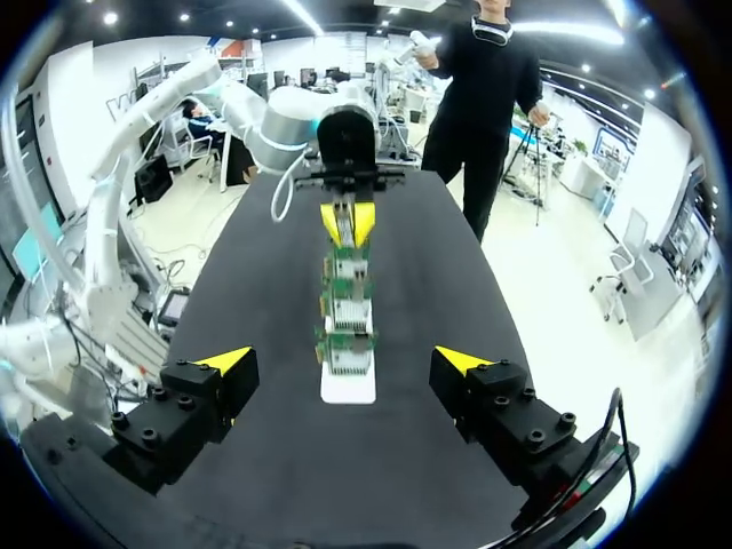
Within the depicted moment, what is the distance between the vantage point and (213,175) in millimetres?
2522

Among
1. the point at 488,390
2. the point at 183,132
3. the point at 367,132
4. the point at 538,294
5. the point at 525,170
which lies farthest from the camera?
the point at 525,170

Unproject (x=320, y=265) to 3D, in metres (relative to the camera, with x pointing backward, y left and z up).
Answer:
(-0.504, 0.066, 0.003)

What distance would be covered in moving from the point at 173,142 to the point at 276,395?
12.695 ft

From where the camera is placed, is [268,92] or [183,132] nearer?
[268,92]

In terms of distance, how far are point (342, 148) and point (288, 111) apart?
179 mm

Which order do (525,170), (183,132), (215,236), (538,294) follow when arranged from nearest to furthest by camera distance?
(538,294) < (215,236) < (183,132) < (525,170)

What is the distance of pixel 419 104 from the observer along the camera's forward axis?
13.877 ft

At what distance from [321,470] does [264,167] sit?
52.7 cm

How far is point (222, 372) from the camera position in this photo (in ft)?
0.250

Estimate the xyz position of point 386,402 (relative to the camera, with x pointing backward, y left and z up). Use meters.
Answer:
(-0.317, -0.050, -0.200)

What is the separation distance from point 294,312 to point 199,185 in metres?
2.892

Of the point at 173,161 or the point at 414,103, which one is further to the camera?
the point at 414,103

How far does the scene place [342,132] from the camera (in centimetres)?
24.4

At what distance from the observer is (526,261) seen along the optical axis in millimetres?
1621

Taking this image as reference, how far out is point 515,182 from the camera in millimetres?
2617

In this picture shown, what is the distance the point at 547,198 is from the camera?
2.219 metres

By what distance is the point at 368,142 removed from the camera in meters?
0.253

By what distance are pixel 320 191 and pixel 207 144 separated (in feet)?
8.608

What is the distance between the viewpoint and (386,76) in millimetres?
1954

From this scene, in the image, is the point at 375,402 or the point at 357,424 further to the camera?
the point at 375,402

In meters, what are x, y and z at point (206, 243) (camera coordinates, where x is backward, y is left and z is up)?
(-1.710, 1.187, 0.199)

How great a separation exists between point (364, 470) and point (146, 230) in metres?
2.855
